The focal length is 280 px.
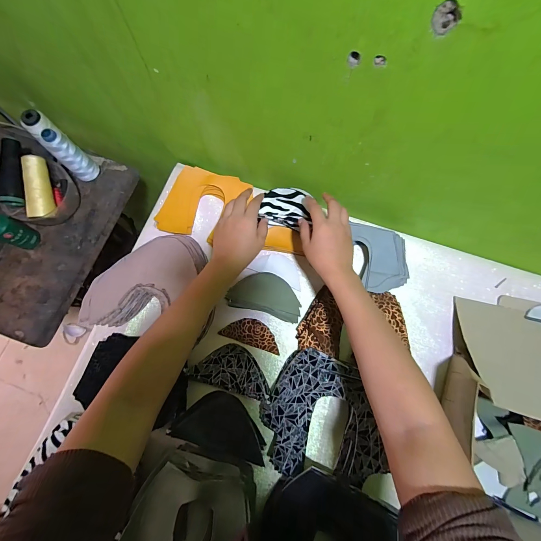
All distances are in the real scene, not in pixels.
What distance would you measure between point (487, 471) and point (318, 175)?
1.675 ft

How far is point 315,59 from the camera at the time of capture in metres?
0.29

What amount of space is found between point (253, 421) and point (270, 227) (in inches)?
13.06

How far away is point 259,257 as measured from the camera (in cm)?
51.8

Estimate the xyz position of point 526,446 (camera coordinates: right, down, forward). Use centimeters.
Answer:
(36.4, 25.0, 39.3)

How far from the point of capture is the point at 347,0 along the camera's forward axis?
0.759 feet

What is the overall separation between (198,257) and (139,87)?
27.4 cm

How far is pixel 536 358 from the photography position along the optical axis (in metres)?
0.47

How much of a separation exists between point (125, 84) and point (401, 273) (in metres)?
0.54

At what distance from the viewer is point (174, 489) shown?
15.26 inches

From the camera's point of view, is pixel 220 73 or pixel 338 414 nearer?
pixel 220 73

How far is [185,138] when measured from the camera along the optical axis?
505 millimetres

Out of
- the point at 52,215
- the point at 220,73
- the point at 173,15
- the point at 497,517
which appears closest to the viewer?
the point at 497,517

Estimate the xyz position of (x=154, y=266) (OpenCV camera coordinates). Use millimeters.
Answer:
(-193, -7, 461)

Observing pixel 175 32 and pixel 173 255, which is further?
pixel 173 255

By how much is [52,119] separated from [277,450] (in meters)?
0.78

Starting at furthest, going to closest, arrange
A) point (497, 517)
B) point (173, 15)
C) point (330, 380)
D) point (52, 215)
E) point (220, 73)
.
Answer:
point (52, 215), point (330, 380), point (220, 73), point (173, 15), point (497, 517)

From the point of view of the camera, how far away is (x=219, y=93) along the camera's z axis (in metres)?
0.37

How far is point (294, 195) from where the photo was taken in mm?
485

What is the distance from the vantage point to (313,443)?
1.464ft

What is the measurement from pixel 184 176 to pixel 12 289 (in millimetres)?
383

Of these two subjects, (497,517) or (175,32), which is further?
(175,32)

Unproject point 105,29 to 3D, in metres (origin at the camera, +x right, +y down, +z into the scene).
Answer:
(-0.204, -0.299, 0.343)
